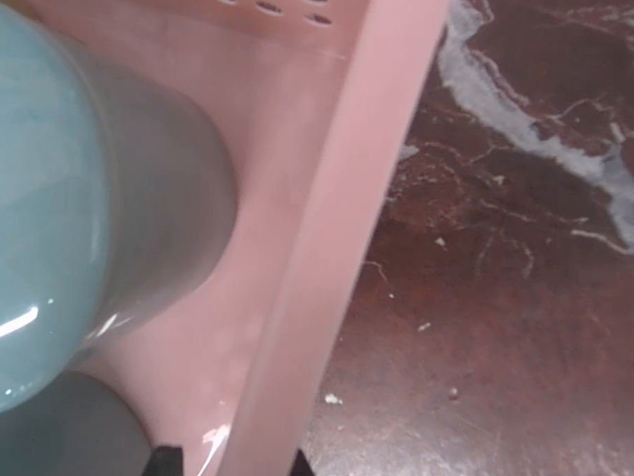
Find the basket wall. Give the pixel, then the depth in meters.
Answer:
(400, 8), 0.072 meters

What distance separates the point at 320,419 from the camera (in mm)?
166

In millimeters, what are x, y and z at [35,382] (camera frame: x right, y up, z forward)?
(-53, -25, 81)

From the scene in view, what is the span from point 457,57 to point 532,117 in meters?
0.027

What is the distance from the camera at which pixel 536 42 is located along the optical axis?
0.490 feet

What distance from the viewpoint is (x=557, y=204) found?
0.502 ft

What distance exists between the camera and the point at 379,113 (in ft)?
0.243

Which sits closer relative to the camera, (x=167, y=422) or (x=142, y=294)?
(x=142, y=294)

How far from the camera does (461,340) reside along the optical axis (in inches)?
6.27

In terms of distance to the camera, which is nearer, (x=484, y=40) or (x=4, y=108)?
(x=4, y=108)

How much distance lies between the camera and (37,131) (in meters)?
0.075

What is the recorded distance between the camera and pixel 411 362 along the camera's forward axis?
0.161 m

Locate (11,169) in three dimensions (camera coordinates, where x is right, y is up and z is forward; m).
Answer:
(-0.054, 0.011, 0.074)

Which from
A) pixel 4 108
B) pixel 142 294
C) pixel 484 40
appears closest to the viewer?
pixel 4 108

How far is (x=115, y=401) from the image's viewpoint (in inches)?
6.45

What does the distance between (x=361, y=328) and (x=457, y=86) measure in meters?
0.077

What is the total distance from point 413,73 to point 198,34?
0.346ft
